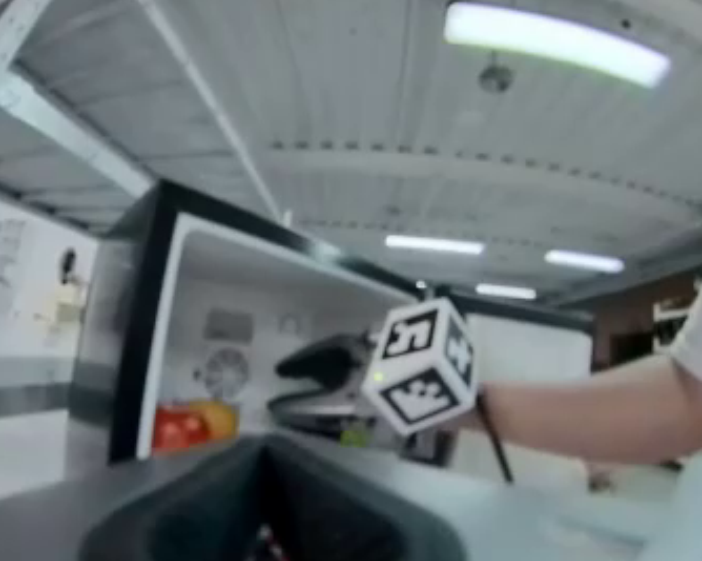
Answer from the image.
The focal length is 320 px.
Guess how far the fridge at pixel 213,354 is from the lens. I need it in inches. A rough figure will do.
17

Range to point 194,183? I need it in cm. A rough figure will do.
145

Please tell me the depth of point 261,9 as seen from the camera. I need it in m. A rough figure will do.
1.42

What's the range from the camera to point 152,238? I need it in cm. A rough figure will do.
19

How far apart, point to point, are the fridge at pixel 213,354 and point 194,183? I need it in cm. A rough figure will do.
133

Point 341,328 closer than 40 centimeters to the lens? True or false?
false

